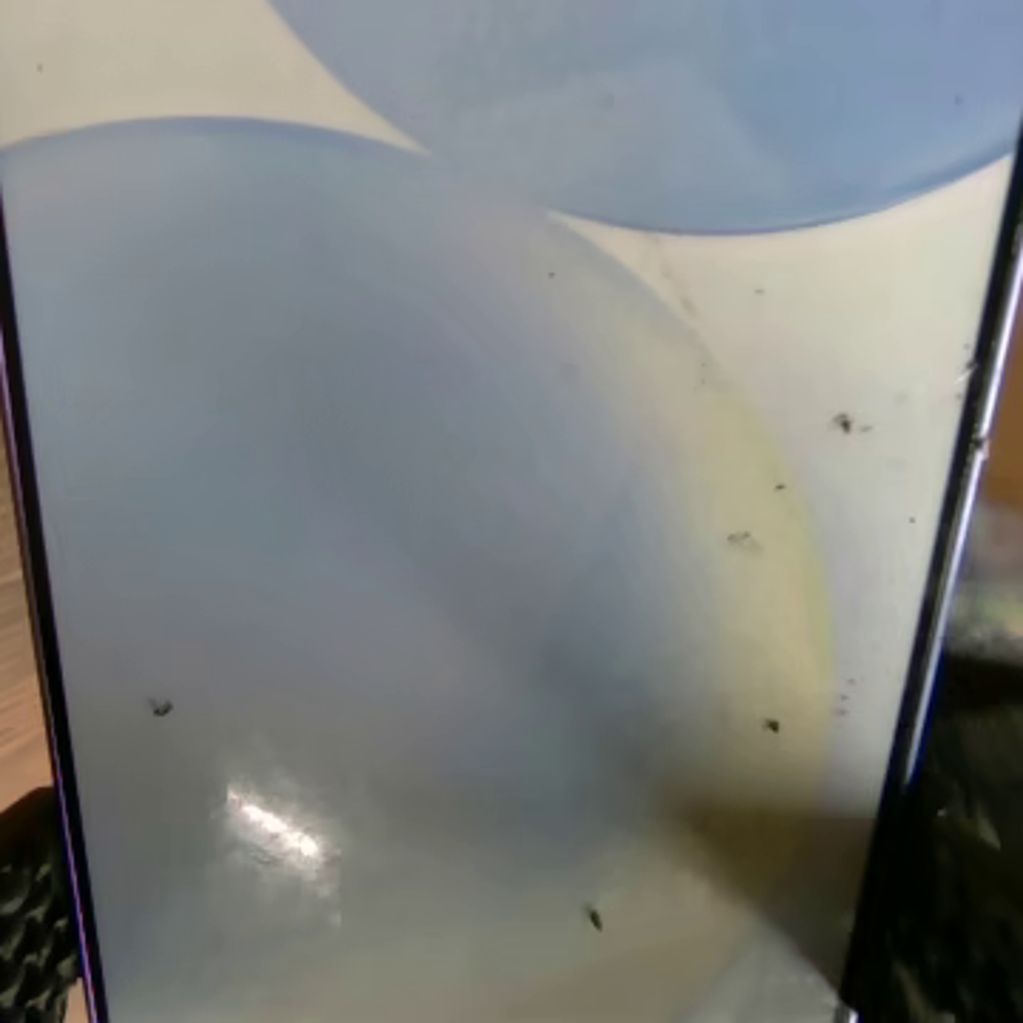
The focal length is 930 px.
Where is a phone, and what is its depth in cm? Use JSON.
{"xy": [504, 288], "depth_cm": 6.6}
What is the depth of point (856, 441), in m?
0.071
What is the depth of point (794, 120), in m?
0.064
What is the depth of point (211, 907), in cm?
8.0
